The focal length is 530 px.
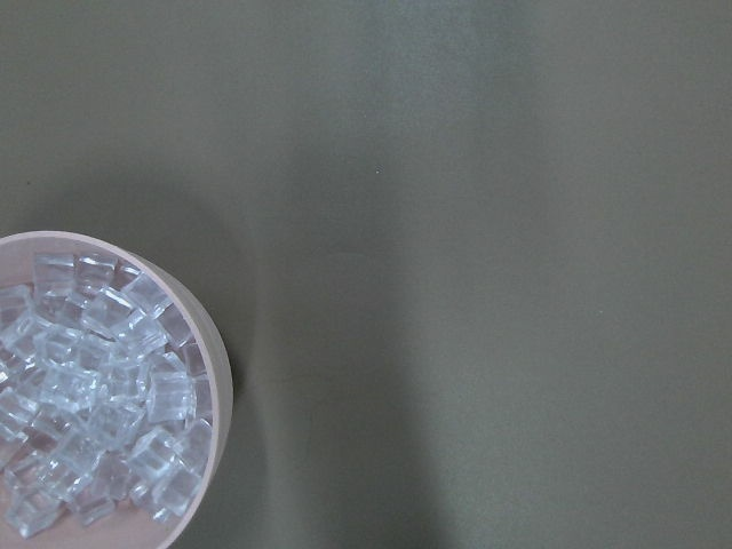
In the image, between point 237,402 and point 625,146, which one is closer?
point 625,146

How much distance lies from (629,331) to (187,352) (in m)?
0.285

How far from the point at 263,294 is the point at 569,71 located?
0.256 meters

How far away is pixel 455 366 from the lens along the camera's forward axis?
36.2 centimetres

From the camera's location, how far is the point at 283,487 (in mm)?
379

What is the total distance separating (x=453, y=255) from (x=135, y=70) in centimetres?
26.7

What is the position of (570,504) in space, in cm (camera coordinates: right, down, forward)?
(13.6, 15.6, 35.4)

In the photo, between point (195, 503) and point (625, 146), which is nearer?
point (195, 503)

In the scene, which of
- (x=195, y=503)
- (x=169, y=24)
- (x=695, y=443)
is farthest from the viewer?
(x=169, y=24)

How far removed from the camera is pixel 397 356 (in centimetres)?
36.7

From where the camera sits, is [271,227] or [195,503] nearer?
[195,503]

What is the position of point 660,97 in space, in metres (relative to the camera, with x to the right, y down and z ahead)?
(0.189, -0.113, 0.341)

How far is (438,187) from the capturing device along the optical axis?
360mm

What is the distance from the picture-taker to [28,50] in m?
0.396

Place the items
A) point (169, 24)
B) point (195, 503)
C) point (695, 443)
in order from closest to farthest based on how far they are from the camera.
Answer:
point (195, 503) → point (695, 443) → point (169, 24)

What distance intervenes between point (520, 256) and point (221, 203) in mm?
213

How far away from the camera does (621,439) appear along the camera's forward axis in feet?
1.146

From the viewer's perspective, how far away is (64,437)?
13.18 inches

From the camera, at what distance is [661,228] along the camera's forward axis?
343mm

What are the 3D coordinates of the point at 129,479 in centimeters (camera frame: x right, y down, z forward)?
(-15.0, 13.1, 33.4)

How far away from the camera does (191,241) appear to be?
0.383 meters

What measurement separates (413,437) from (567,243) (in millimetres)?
168

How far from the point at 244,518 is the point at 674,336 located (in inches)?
12.68
